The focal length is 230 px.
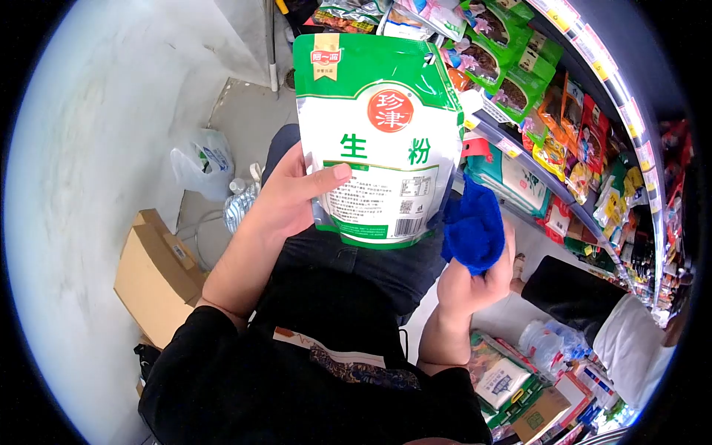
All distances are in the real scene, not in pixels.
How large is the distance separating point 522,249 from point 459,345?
1.19m

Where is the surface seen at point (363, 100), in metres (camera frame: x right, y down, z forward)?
(0.008, -0.084, 0.151)

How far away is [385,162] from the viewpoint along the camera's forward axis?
0.18 m

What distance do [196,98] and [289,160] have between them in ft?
3.04

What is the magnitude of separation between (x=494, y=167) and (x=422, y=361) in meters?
0.71

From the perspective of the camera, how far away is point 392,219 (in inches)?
8.82

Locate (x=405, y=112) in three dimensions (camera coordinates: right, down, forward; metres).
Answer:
(0.040, -0.078, 0.156)

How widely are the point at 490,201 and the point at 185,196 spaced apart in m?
1.26

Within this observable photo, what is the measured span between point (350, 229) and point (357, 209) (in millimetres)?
28

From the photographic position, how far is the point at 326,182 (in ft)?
0.62

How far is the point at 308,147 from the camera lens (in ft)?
0.63

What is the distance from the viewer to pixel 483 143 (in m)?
0.64

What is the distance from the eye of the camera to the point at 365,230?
232mm

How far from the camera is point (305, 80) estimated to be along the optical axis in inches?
6.05

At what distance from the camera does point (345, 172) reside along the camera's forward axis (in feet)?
0.62

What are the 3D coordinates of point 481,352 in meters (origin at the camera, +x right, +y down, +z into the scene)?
(0.707, 0.754, 0.935)

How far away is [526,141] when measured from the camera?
1.409ft
